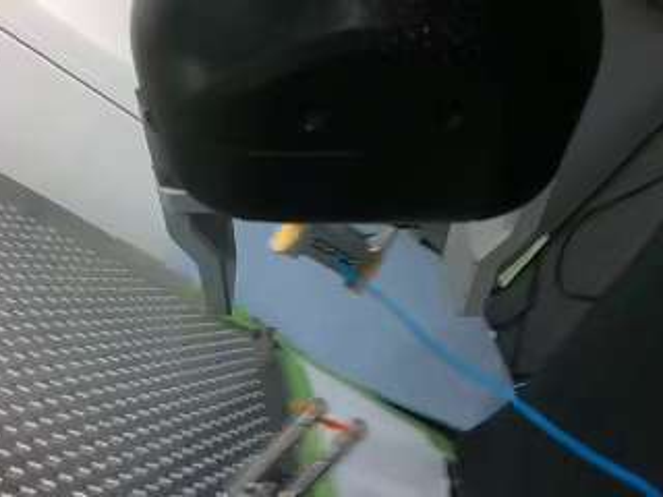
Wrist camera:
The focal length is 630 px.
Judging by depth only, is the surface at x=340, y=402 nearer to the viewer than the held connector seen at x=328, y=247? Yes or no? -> No
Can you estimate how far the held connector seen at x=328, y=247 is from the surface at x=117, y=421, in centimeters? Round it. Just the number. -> 21
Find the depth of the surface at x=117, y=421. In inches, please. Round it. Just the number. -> 17
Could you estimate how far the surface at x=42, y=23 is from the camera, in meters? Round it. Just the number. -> 1.09
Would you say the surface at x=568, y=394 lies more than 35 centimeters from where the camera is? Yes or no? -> Yes
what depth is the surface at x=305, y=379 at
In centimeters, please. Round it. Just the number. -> 73
